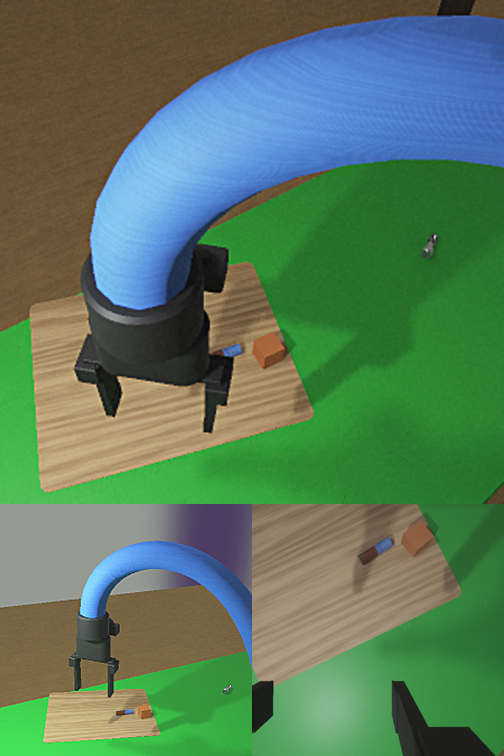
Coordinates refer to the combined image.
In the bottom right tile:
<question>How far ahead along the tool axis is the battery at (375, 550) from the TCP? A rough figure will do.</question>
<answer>15 cm</answer>
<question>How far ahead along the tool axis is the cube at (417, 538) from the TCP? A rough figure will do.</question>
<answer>13 cm</answer>
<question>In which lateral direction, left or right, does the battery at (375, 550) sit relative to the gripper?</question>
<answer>right</answer>
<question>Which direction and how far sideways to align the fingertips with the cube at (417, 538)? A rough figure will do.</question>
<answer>8 cm right</answer>
